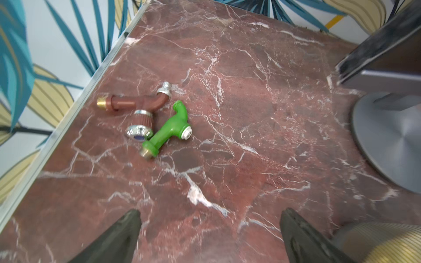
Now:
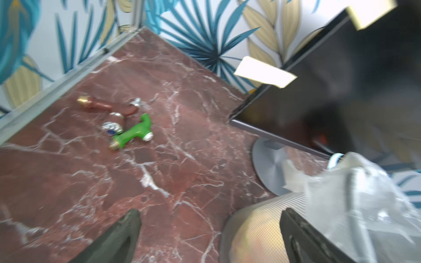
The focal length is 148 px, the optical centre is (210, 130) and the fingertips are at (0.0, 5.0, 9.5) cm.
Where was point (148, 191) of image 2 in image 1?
[200, 210]
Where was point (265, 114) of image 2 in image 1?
out of view
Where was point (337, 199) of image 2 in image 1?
out of view
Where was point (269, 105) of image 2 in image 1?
out of view
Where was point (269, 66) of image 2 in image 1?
out of view
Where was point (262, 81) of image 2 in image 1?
out of view
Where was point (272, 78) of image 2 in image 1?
out of view
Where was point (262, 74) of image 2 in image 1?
out of view
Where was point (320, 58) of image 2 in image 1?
out of view
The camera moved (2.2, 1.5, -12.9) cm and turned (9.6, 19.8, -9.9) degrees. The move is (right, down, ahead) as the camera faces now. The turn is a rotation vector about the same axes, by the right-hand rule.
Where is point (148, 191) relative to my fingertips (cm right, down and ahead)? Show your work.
Same point in image 1: (200, 210)
Lens distortion: small
With the camera's turn undone = (200, 210) rotated by (-9.6, -19.8, 9.9) degrees = (120, 249)
Disparity in y = 249 - 191 = 58 px
Pixels from centre = 249 - 130 = 119 px
Depth = (focal length × move down - pixels from centre × move ahead) / disparity = (148 × 1.5 - 119 × (-12.9)) / 58 = (222 - (-1535.1)) / 58 = 1757.1 / 58 = 30.3 cm
Right of the camera ≈ -12.6 cm
Down from the camera ≈ 11.7 cm
From the fingertips = (right, down, depth) - fingertips = (-12.6, 11.7, 30.3) - (0.0, 5.0, 9.5) = (-12.6, 6.7, 20.8) cm
Between the fingers? no
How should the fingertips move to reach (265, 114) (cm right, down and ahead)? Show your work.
Same point in image 1: out of view, so can't triangulate
Depth by eye ≈ 23.6 cm
Right of the camera ≈ 8.8 cm
Down from the camera ≈ -2.4 cm
From the fingertips = (right, down, depth) - fingertips = (8.8, -2.4, 23.6) - (0.0, 5.0, 9.5) = (8.8, -7.4, 14.1) cm
Between the fingers? no
